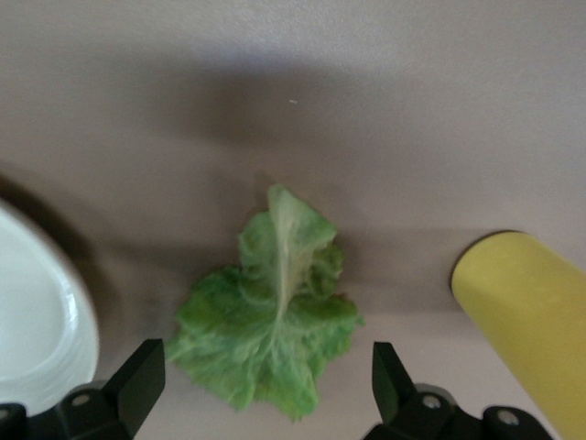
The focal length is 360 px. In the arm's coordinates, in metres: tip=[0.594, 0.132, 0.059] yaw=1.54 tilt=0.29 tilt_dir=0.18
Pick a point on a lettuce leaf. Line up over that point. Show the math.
Lettuce leaf: at (271, 311)
Spot straight below the gripper: (270, 294)
Offset right in the image ≈ 0.000 m
Offset up in the image ≈ -0.012 m
Image right, in the arm's axes = (cos(yaw), sin(yaw)) = (cos(1.54), sin(1.54)) = (0.031, 1.000)
Image up, in the arm's axes = (-sin(yaw), cos(yaw)) = (-1.000, 0.031)
Move = offset right · image right + offset up · image up = 0.000 · (0.031, 1.000) + (-0.012) · (-1.000, 0.031) = (0.012, 0.000) m
Target = tip + move = (0.594, 0.132) + (0.012, 0.000) = (0.606, 0.132) m
Length of the move = √(0.012² + 0.000²) = 0.012 m
Lined up already (within 0.02 m)? 0.012 < 0.02, so yes
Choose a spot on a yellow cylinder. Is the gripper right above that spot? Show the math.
Yellow cylinder: at (530, 320)
Spot straight below the gripper: (270, 294)
Offset right in the image ≈ 0.124 m
Offset up in the image ≈ 0.009 m (measured parallel to the ground, though from here the point appears below the landing spot)
Image right, in the arm's axes = (cos(yaw), sin(yaw)) = (cos(1.54), sin(1.54)) = (0.031, 1.000)
Image up, in the arm's axes = (-sin(yaw), cos(yaw)) = (-1.000, 0.031)
Move = offset right · image right + offset up · image up = 0.124 · (0.031, 1.000) + 0.009 · (-1.000, 0.031) = (-0.005, 0.124) m
Target = tip + move = (0.594, 0.132) + (-0.005, 0.124) = (0.589, 0.256) m
Length of the move = √((-0.005)² + 0.124²) = 0.124 m
Lined up (within 0.02 m)? 0.124 ≥ 0.02, so no
